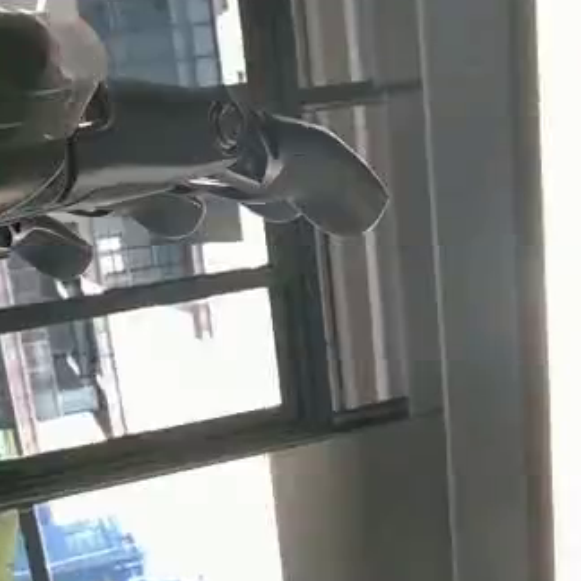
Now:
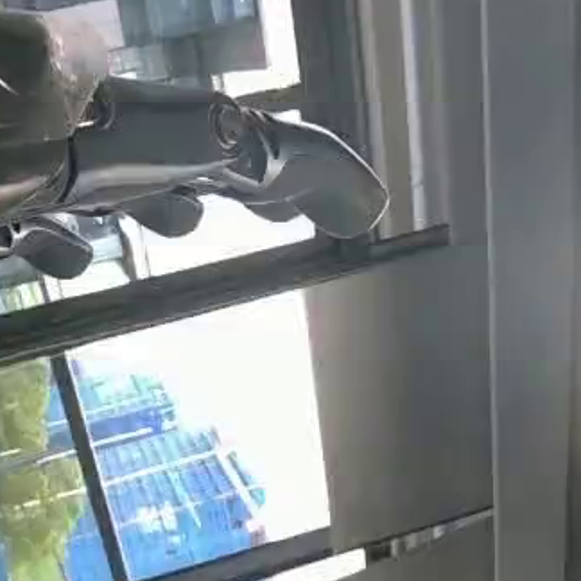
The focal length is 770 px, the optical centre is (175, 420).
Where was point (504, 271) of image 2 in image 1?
[462, 445]
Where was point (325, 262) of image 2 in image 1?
[292, 429]
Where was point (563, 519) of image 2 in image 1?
out of view
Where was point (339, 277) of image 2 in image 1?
[306, 443]
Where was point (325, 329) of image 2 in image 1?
[290, 493]
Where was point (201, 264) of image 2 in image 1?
[175, 425]
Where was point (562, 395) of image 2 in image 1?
[521, 566]
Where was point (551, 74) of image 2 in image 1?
[497, 270]
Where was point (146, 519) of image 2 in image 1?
out of view
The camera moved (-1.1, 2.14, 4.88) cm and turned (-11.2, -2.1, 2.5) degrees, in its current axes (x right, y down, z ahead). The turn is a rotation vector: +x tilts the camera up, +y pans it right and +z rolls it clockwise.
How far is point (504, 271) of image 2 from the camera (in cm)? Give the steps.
In image 1: (462, 445)
Lens distortion: small
Without the rotation = (462, 445) rotated by (11.2, 2.1, -2.5) degrees = (497, 279)
Disparity in y = 279 − 271 = 8 px, too small to triangulate
Depth by eye ≈ 244.9 cm
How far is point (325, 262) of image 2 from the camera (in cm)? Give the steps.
In image 1: (292, 429)
Lens distortion: small
Without the rotation = (292, 429) rotated by (11.2, 2.1, -2.5) degrees = (320, 271)
Disparity in y = 271 − 262 = 9 px, too small to triangulate
Depth by eye ≈ 271.0 cm
